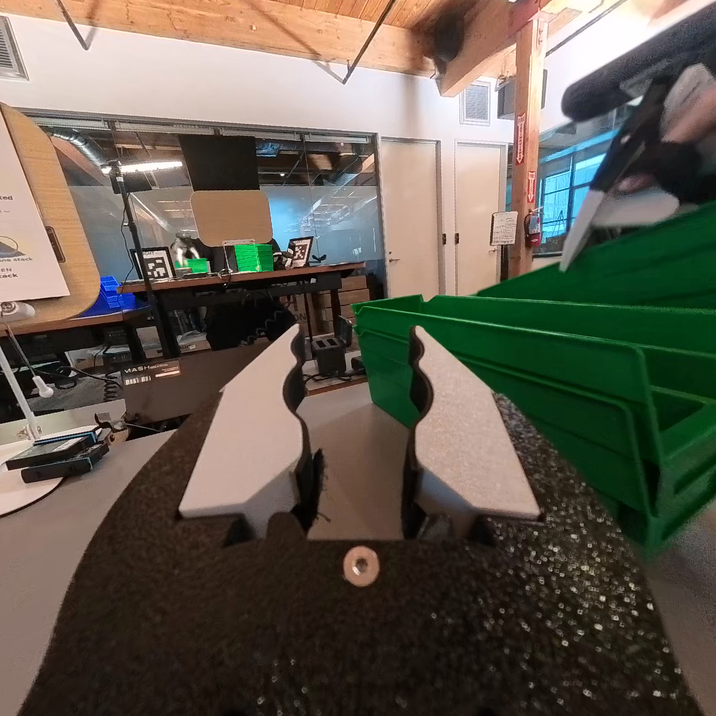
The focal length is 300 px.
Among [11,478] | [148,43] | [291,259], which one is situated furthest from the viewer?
[148,43]

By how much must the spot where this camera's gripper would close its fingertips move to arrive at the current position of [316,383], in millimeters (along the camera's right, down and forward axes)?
(-66, 57, 328)

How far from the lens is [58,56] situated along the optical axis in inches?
100.67

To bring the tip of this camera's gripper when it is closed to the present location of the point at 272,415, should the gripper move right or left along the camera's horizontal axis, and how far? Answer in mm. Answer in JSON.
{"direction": "left", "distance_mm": 24}

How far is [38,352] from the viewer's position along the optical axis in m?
1.302

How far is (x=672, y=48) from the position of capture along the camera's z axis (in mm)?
224

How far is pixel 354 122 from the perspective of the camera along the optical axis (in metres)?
3.636

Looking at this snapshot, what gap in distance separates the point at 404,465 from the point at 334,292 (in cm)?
190.6

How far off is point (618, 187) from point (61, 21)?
4.432m

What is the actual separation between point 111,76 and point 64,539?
4.175 metres

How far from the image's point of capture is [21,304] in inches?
11.48

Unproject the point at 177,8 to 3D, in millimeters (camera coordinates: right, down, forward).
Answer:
(-1637, -3168, 2722)

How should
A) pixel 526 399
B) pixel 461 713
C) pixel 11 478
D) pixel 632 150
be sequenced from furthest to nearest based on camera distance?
pixel 11 478 > pixel 632 150 > pixel 526 399 > pixel 461 713

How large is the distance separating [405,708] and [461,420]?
2.25 inches

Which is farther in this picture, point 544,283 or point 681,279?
point 544,283

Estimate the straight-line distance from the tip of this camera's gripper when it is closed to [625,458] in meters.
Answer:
0.131

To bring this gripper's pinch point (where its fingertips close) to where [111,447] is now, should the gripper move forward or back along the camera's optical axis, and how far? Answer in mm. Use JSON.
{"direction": "forward", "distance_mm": 194}

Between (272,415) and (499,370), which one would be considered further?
(499,370)

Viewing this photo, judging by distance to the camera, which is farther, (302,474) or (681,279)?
(681,279)

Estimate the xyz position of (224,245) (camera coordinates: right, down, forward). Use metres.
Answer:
(-0.662, -0.555, 1.487)

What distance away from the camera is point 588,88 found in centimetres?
27.1

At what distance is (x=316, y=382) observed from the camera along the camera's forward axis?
49.1 centimetres

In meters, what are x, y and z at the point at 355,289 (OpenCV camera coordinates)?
(-0.039, -0.953, 4.204)

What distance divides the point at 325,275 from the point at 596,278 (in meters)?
1.558

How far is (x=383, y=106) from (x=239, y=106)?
5.670ft

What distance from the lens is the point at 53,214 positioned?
326 mm

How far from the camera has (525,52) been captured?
9.496 feet
